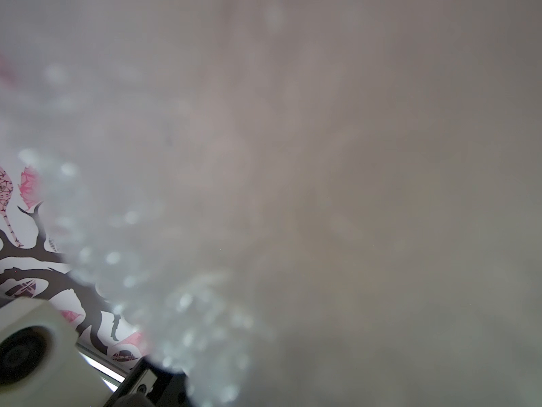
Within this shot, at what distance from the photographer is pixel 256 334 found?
0.114 meters

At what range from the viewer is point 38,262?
46.1 centimetres

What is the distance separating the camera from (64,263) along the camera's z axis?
47.5 centimetres

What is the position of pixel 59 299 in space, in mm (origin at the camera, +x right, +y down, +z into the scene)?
(-420, 178, 476)

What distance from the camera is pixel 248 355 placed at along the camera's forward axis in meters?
0.115

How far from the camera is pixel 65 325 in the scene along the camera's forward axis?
0.395 ft

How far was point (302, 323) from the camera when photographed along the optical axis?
0.135 m

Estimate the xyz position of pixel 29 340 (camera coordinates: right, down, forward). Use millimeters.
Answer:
(-107, 56, 107)

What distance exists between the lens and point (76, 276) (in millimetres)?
485

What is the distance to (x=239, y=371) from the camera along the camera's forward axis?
4.52 inches

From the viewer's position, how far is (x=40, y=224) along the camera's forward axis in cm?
45.6
